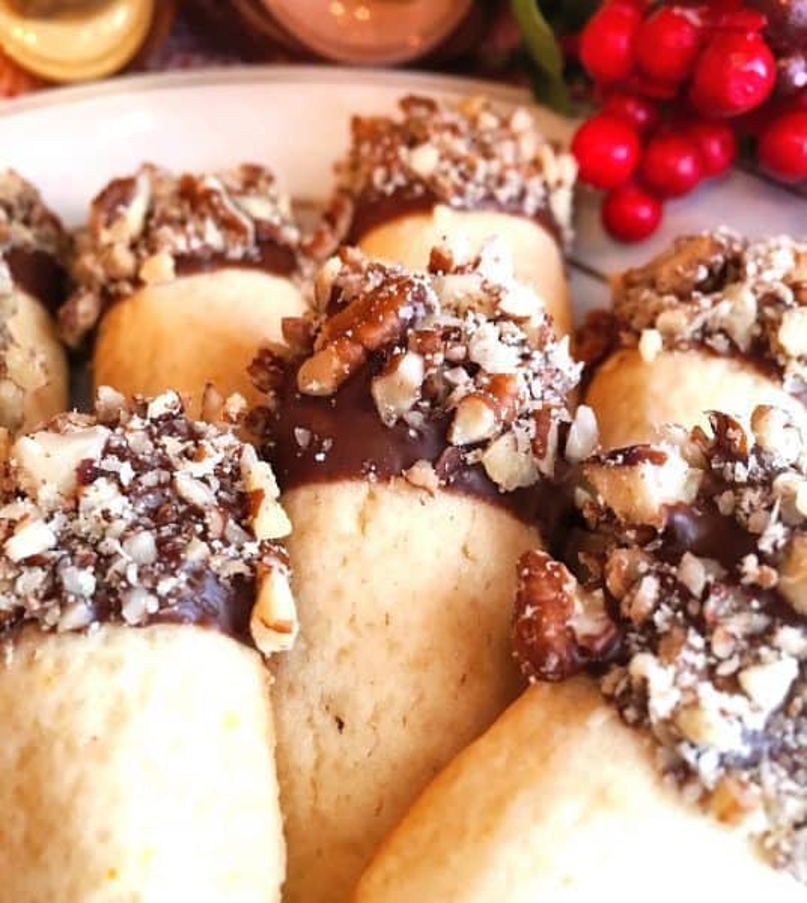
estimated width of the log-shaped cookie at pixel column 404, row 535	2.3 cm
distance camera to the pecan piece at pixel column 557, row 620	17.4 cm
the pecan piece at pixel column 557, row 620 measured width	0.8 cm
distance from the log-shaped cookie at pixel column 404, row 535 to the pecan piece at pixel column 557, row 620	1.9 cm
